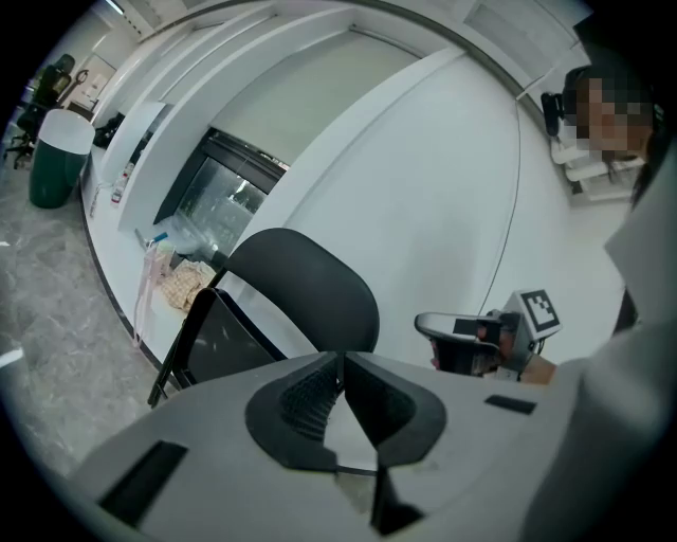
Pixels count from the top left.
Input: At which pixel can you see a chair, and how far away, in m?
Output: [300, 292], 0.364 m
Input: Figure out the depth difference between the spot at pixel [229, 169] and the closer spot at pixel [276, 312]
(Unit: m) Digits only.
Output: 0.251
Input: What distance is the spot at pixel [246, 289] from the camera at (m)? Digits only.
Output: 0.456
